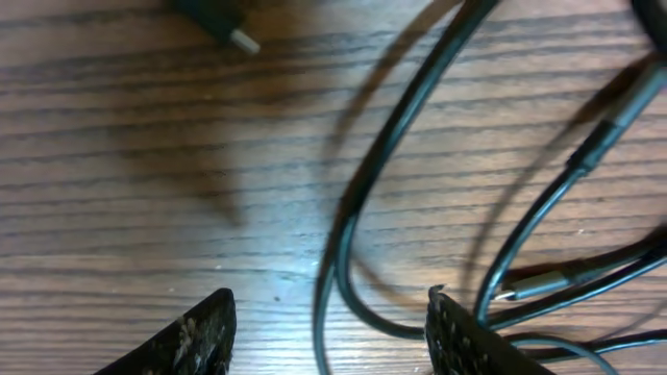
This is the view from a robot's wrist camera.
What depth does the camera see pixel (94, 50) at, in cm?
8.4 centimeters

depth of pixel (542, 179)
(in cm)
11.9 centimeters

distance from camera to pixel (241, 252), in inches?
4.6 inches

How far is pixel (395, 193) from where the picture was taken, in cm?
11.4 centimeters

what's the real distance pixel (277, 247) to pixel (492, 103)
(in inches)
3.3 inches

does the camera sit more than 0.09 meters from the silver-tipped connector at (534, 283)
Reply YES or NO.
YES

